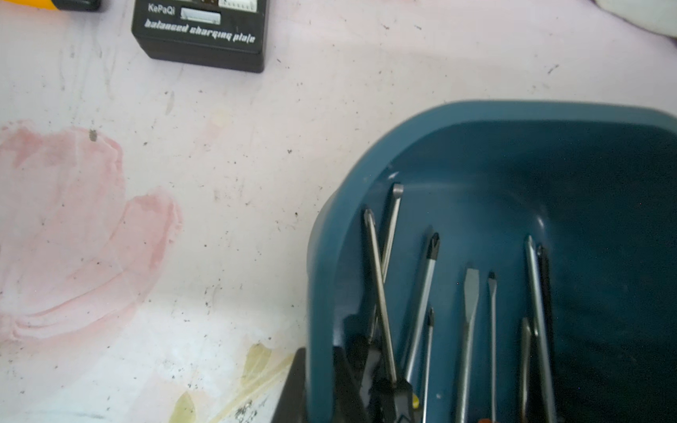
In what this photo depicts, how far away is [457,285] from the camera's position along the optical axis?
159 mm

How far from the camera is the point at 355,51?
17.1cm

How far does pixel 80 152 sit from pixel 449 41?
0.234 m

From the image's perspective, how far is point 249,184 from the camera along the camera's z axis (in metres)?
0.151

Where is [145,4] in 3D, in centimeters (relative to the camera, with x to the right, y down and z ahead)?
(-10.2, -10.2, 13.4)

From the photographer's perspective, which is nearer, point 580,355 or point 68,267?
point 68,267

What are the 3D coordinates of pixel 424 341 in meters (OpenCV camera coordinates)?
(0.047, 0.068, 0.152)

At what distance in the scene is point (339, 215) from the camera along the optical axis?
74 mm

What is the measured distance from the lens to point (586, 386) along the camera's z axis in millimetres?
158

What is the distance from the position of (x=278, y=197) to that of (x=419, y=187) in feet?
0.266

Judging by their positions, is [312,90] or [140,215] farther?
[312,90]

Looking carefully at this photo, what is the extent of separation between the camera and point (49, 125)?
0.441 ft

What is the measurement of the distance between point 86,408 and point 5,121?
0.489 ft

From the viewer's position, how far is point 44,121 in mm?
134

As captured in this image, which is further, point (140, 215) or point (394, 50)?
point (394, 50)

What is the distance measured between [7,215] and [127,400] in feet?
0.363

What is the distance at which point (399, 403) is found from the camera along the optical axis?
0.126 metres

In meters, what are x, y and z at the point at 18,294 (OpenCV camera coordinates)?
(-0.164, 0.040, 0.124)

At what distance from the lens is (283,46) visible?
0.163m

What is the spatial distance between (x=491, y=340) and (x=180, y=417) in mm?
176

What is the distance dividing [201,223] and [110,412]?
9.9 cm
